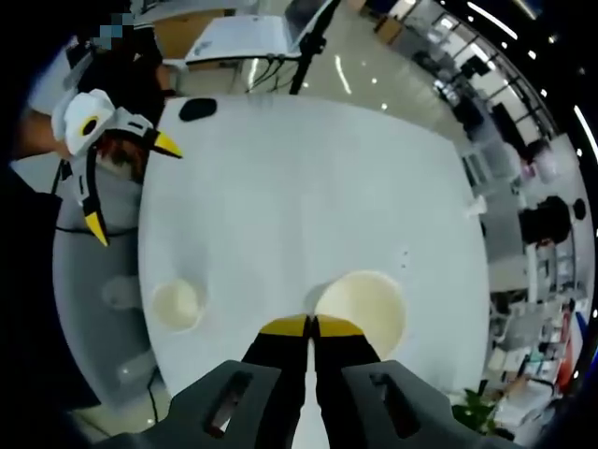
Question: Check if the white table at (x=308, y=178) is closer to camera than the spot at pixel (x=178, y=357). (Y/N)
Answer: N

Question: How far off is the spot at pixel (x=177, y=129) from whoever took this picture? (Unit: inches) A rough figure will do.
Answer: roughly 14 inches

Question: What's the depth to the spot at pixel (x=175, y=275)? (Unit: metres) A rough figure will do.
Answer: roughly 0.29 metres

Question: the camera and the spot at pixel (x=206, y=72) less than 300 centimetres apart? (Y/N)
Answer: Y

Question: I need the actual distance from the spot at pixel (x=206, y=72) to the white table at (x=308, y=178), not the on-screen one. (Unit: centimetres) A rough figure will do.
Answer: roughly 173 centimetres

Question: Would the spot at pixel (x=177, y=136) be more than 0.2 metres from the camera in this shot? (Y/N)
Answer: Y

